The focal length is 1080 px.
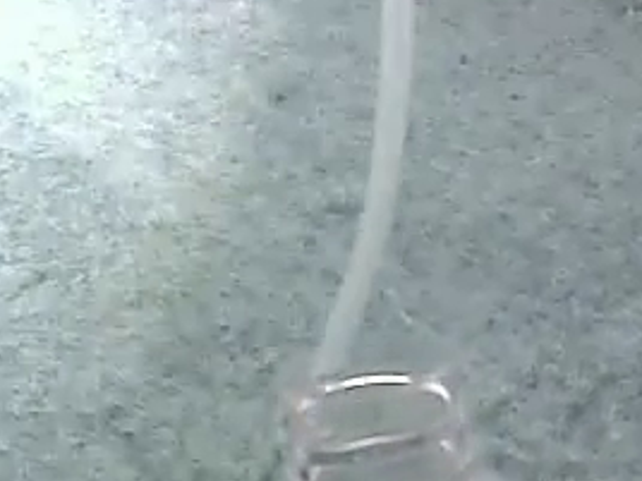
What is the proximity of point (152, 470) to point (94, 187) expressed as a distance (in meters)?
0.140

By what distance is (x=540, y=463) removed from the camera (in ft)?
1.042

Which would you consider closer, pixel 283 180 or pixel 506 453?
pixel 506 453

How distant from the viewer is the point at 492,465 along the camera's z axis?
0.317 meters

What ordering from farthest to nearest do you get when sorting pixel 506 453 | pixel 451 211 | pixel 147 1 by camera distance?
pixel 147 1, pixel 451 211, pixel 506 453

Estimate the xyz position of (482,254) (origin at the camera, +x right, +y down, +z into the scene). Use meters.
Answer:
(0.059, 0.005, 0.395)

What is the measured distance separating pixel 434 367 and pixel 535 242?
79 millimetres

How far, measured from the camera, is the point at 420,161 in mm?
443

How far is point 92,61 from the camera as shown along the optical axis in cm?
49.4

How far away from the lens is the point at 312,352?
1.163 ft

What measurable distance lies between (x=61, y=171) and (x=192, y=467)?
0.158 m

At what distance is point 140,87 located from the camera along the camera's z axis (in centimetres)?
48.0

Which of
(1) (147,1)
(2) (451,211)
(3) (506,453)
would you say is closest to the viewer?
(3) (506,453)

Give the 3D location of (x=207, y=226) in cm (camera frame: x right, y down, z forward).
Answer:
(-4.1, -0.5, 40.7)

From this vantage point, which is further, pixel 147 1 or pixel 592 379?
pixel 147 1

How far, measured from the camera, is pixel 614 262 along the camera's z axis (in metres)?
0.393

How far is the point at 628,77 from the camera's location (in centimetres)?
49.8

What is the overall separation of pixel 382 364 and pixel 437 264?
0.185ft

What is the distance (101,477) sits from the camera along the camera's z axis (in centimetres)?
31.6

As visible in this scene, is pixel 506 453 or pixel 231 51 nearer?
pixel 506 453

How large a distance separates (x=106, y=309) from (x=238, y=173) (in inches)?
3.45

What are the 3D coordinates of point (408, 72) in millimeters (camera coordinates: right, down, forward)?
(40, -76, 496)

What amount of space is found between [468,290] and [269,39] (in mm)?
192
